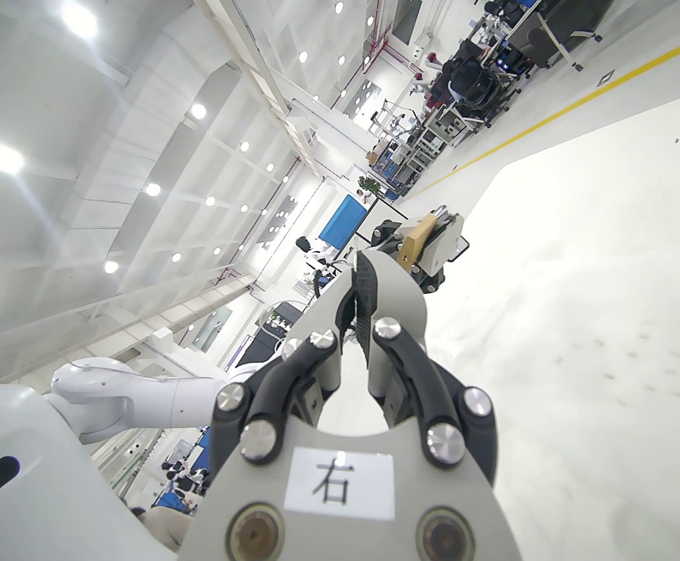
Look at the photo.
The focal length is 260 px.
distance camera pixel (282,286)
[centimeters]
646.3 centimeters
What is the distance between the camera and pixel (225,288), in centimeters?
618.6 centimeters
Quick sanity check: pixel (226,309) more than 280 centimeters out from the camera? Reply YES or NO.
YES
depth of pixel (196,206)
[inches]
177.5 inches
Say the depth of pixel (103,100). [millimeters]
2379 millimeters
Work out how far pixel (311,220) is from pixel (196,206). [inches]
107.6 inches
